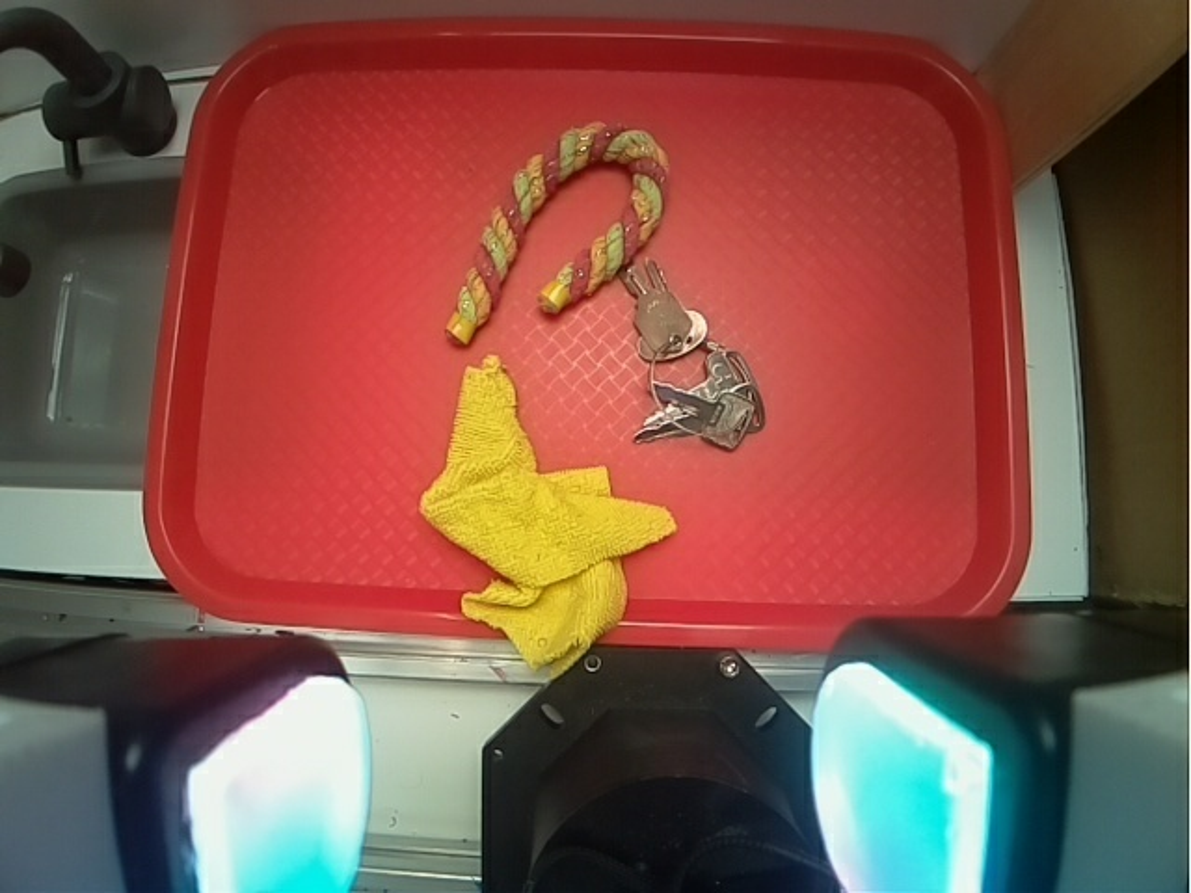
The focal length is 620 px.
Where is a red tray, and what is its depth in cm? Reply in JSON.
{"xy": [968, 335], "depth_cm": 30.7}
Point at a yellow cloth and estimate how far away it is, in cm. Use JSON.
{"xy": [536, 525], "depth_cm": 28.6}
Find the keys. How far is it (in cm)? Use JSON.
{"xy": [698, 402], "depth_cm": 30.5}
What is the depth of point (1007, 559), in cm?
27.9
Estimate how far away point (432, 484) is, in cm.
29.6
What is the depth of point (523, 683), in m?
0.30
